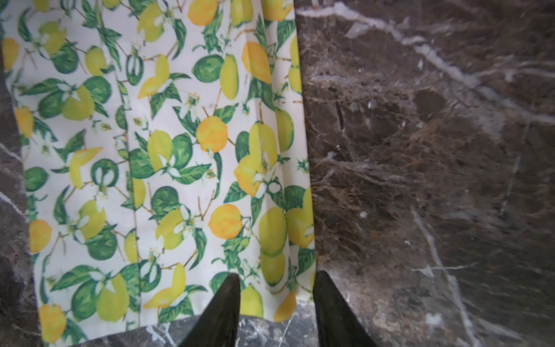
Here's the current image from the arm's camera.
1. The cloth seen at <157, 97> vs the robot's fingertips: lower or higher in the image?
higher
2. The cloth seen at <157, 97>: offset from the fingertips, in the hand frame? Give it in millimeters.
79 left / 71 up / 78 forward
